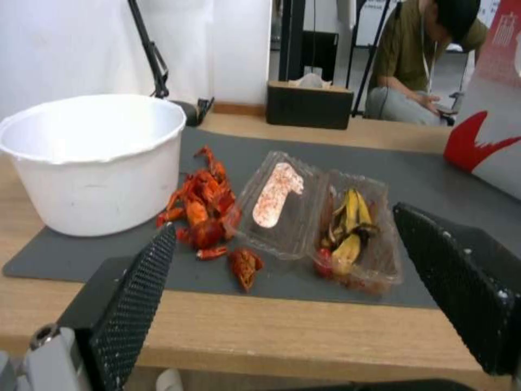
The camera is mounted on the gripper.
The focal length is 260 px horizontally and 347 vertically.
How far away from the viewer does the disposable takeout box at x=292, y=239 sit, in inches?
13 inches.
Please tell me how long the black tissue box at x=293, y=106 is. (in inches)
9 inches.
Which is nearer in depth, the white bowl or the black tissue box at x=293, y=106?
The white bowl.
